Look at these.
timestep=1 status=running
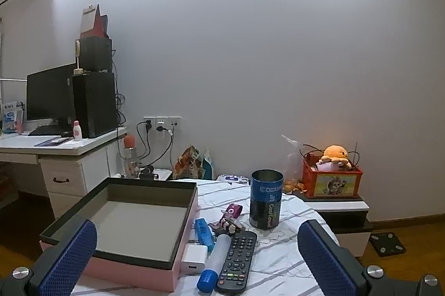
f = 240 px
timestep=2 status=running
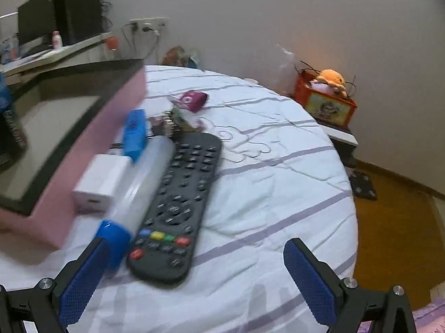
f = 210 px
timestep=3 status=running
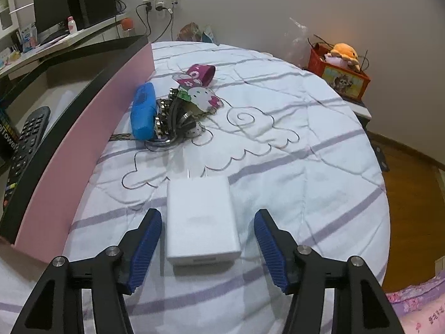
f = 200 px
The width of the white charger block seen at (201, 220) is 37 millimeters.
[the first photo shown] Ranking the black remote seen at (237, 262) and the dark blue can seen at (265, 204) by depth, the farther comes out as the dark blue can.
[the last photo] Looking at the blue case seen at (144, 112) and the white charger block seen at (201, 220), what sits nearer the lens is the white charger block.
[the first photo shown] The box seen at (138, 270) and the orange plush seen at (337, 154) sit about 1234 millimeters from each other.
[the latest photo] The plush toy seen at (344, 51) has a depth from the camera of 676 millimeters.
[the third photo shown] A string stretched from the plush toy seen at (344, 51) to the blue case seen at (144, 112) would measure 1049 millimeters.
